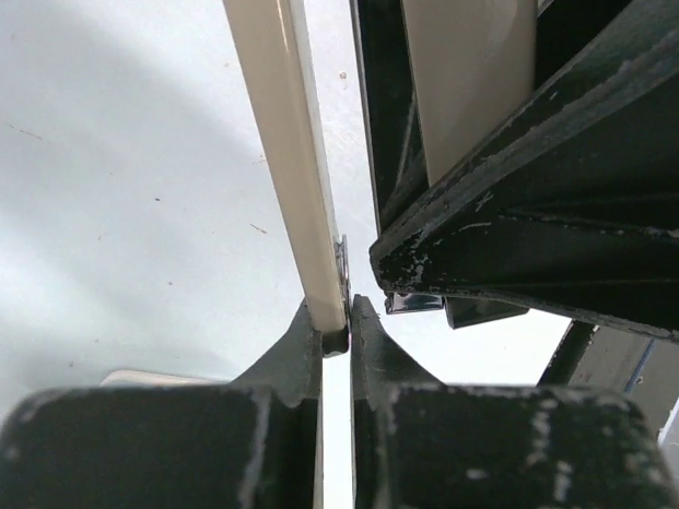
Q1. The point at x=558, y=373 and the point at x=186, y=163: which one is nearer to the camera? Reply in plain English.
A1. Should be the point at x=186, y=163.

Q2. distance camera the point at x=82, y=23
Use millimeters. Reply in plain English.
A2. About 209 millimetres.

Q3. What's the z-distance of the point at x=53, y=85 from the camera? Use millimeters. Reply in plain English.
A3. Around 206 millimetres.

